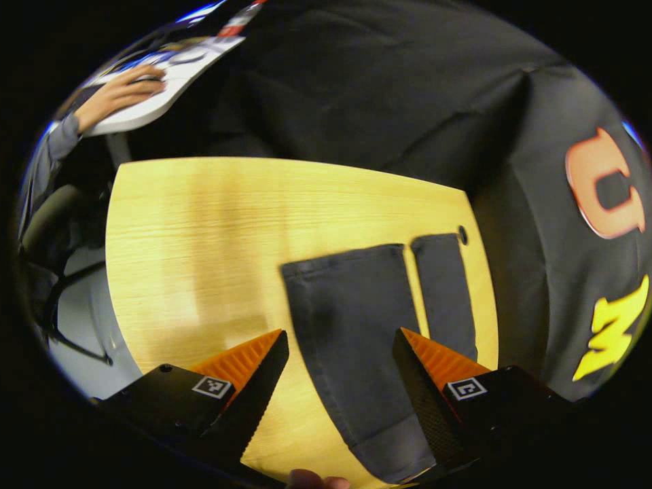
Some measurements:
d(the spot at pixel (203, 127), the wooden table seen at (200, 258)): 83.1 centimeters.
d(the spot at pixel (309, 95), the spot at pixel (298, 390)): 75.2 centimeters.
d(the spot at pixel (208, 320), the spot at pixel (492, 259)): 71.5 centimeters.
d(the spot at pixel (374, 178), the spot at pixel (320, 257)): 17.7 centimeters.
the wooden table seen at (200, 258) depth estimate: 16.6 centimeters.
